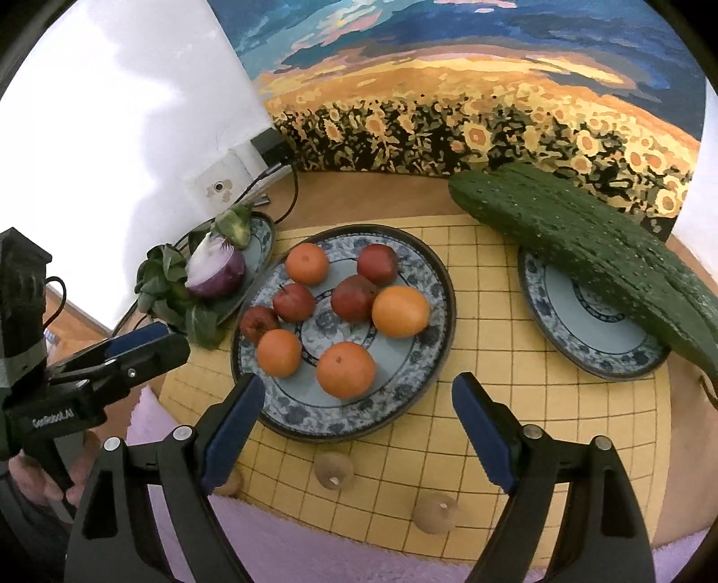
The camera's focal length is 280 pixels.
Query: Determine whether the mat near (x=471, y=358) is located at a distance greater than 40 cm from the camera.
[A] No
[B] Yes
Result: [A]
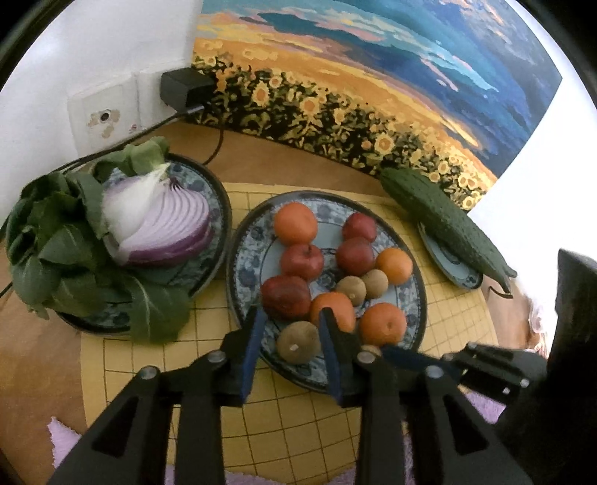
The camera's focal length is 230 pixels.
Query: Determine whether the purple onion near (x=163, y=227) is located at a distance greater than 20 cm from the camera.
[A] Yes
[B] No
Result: [B]
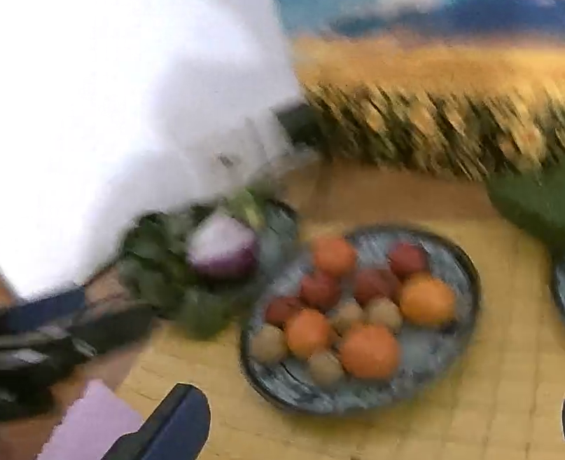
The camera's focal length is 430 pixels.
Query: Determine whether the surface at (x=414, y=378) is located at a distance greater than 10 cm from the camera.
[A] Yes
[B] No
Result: [A]
